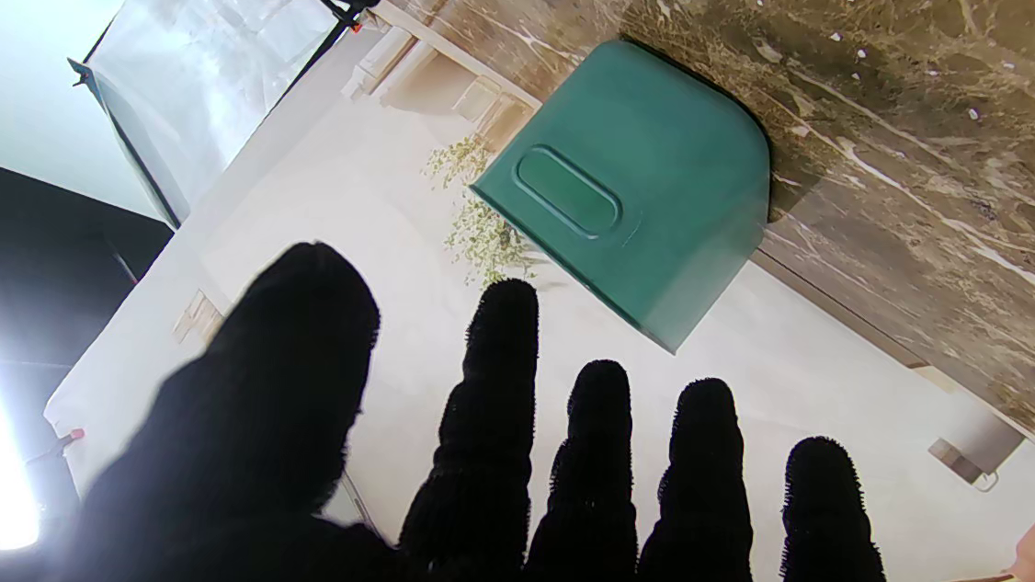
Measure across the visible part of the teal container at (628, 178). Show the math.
Real span: about 14.2 cm
Edge pixels: (570, 272), (721, 94)
Apparent span = sqrt((721 - 570)^2 + (272 - 94)^2) = 233 px
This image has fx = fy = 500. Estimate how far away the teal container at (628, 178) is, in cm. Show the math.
Depth = focal length * real span / apparent span = 500 * 14.2 / 233 = 30.5 cm
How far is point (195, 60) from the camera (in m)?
1.863
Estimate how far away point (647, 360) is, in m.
0.660
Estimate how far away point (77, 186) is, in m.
2.773
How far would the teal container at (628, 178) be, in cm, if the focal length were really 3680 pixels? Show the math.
Depth = focal length * real span / apparent span = 3680 * 14.2 / 233 = 224.3 cm
